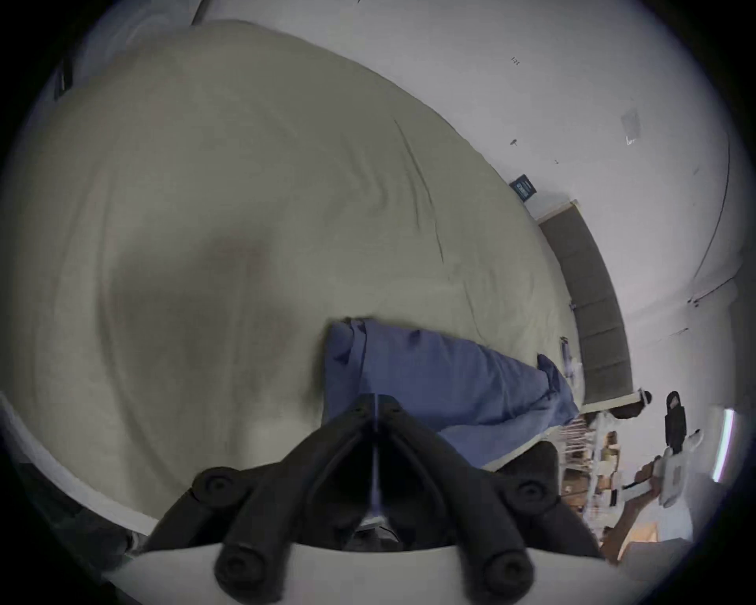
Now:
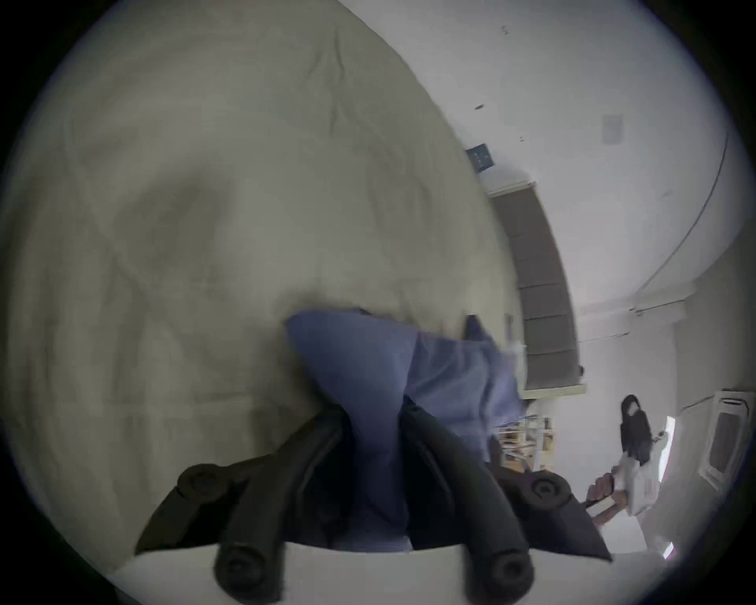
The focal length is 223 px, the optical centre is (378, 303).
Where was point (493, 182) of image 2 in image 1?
[539, 208]
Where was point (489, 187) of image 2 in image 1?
[535, 214]
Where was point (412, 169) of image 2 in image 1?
[481, 258]
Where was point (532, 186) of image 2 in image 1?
[574, 204]
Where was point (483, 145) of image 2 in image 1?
[523, 176]
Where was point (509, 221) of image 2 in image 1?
[558, 244]
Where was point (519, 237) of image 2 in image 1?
[569, 259]
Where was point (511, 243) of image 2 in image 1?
[562, 265]
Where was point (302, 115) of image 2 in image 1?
[431, 261]
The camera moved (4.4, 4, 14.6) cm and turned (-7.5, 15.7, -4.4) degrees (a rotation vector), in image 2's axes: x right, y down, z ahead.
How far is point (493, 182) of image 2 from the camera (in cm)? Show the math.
Match in image 1: (539, 208)
Lens distortion: too large to triangulate
Depth ~ 113.4 cm
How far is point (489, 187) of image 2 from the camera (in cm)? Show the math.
Match in image 1: (535, 214)
Lens distortion: too large to triangulate
Depth ~ 116.8 cm
